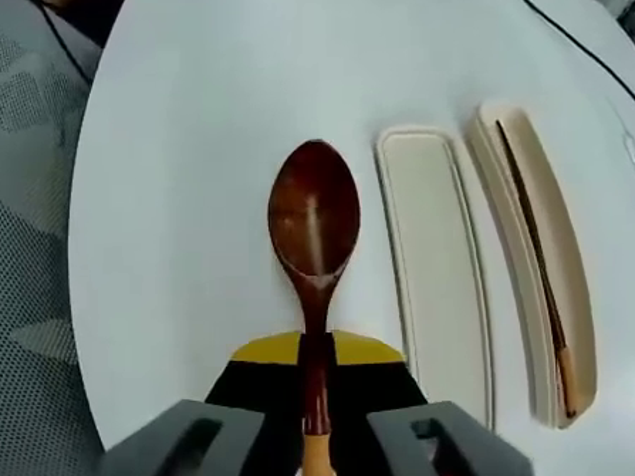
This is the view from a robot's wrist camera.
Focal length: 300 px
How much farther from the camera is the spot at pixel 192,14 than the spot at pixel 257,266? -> 48 mm
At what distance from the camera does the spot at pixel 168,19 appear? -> 206 mm
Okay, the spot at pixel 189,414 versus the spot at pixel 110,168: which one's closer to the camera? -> the spot at pixel 189,414
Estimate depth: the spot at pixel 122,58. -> 192 mm
